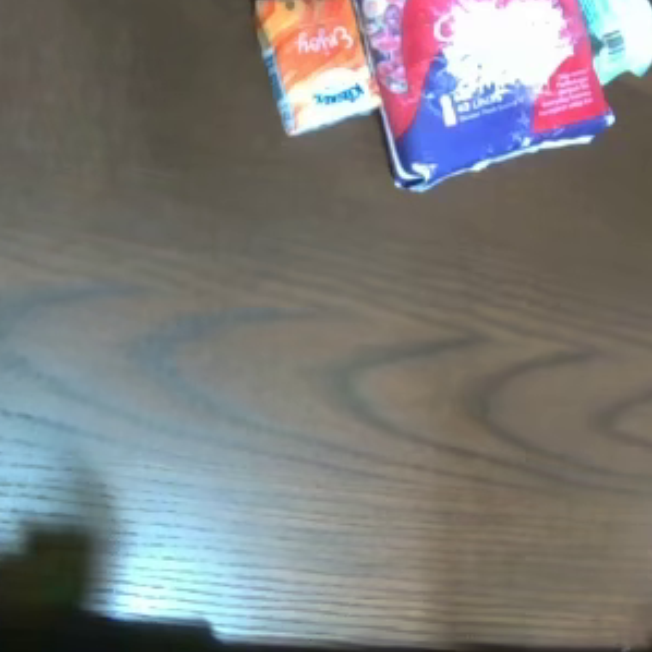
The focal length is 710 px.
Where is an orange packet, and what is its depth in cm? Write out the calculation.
Location: (308, 22)
Opposite edges: (269, 69), (362, 45)
Size in the image = √((362 − 269)² + (69 − 45)²) = 96 px
Actual size ≈ 5.2 cm
Depth = focal length × actual size / size in the image = 710 × 5.2 / 96 = 38.5 cm
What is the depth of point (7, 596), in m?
0.381
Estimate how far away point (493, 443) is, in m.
0.457
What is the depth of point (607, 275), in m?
0.477
